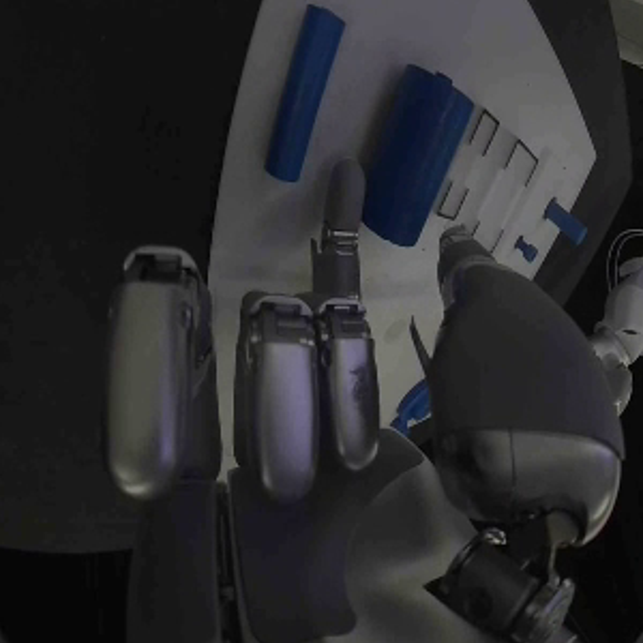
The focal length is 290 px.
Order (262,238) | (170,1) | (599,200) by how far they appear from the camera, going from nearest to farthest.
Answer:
(170,1) → (262,238) → (599,200)

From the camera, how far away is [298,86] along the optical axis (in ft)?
0.270

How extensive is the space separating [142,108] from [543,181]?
0.277 m

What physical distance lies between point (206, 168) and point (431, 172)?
0.090 metres

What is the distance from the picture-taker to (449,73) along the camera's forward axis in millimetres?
110

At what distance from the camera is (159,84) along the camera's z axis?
0.255 ft

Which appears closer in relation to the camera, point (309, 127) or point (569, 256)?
point (309, 127)

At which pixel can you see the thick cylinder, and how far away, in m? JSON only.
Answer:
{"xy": [414, 148], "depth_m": 0.099}

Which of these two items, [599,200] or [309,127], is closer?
[309,127]

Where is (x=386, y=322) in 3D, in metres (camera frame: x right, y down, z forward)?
(0.043, 0.001, 0.188)

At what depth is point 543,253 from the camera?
28.0 cm

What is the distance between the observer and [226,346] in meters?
0.148

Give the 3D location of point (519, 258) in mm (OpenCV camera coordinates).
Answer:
(201, -47, 244)

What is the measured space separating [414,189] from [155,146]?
10.2cm

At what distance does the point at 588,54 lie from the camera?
12.8 cm

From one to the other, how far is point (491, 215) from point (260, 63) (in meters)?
0.158

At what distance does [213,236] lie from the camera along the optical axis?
11.9cm

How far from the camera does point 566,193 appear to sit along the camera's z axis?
224 mm
